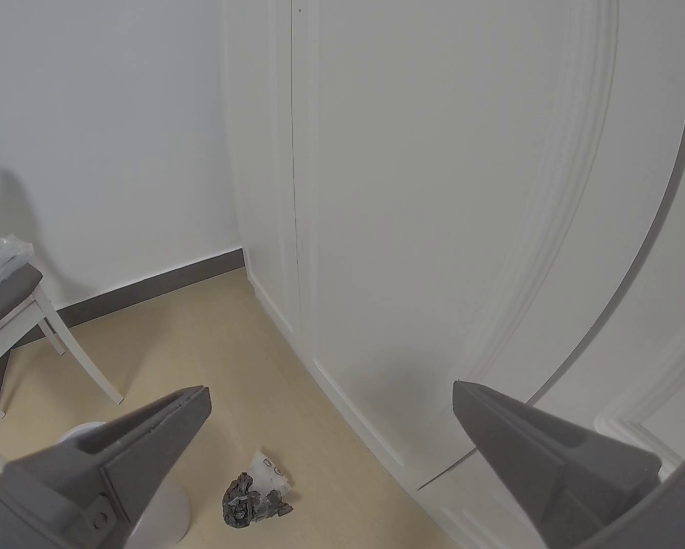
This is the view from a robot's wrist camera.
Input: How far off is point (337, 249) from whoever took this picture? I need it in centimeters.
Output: 36.0 centimeters
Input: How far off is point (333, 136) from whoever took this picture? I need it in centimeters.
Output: 28.3 centimeters
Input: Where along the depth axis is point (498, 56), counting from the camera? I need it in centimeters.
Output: 12.2 centimeters
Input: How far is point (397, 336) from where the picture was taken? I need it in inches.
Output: 12.5 inches
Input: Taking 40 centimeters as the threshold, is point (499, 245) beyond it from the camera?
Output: no
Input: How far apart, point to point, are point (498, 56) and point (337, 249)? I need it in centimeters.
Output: 28.1 centimeters
